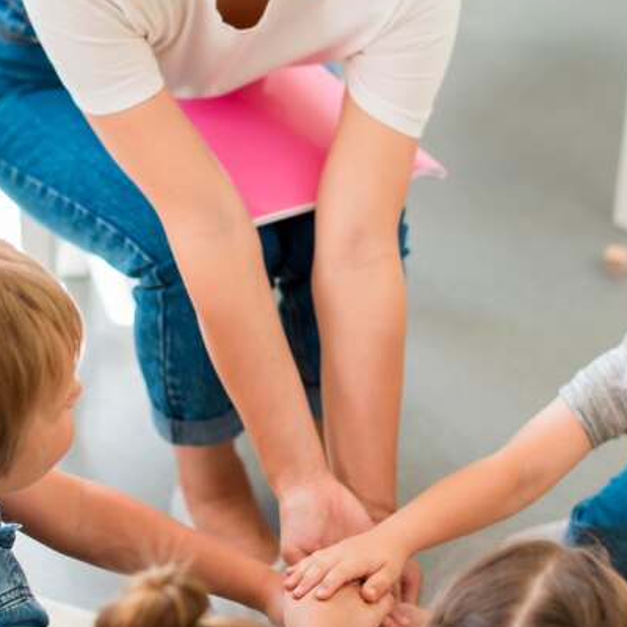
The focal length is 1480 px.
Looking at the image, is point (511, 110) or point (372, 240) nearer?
point (372, 240)

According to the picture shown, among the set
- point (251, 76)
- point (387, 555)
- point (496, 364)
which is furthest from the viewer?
point (496, 364)

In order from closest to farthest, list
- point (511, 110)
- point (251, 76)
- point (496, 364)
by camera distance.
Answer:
point (251, 76)
point (496, 364)
point (511, 110)

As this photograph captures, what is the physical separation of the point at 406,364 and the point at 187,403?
430mm

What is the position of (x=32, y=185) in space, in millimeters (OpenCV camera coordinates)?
(-261, -119, 1378)

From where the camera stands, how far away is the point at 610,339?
1.78 m

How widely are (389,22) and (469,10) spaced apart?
3.78ft

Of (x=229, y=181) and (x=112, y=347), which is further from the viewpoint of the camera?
(x=112, y=347)

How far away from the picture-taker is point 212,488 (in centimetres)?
145

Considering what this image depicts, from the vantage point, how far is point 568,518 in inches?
60.3

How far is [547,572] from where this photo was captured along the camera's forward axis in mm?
871

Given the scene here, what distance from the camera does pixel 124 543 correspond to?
1181 mm

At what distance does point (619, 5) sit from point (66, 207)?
1.39 m

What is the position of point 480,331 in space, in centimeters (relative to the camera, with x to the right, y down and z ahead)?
(20, 2, 179)

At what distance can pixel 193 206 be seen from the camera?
1.25 meters

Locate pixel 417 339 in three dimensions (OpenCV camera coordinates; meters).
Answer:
(0.12, 0.03, 1.77)

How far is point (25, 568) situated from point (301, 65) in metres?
0.57

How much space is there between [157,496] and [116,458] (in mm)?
77

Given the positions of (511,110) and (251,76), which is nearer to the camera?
(251,76)

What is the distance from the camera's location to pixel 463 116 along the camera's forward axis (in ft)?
7.17

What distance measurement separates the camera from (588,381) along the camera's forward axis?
4.31 feet

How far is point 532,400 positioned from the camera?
1.69m

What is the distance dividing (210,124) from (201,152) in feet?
0.53
